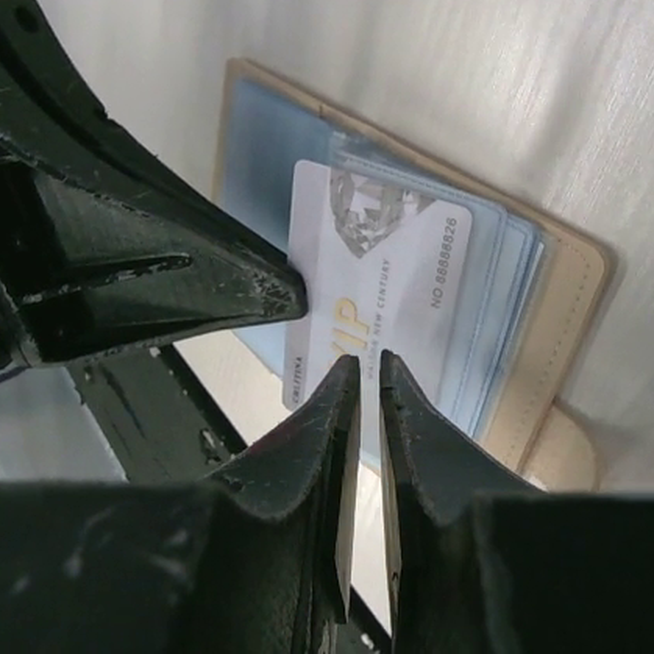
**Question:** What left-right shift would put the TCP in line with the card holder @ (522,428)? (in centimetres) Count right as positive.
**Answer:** +3.8

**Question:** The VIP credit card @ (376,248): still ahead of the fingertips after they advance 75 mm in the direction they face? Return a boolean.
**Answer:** false

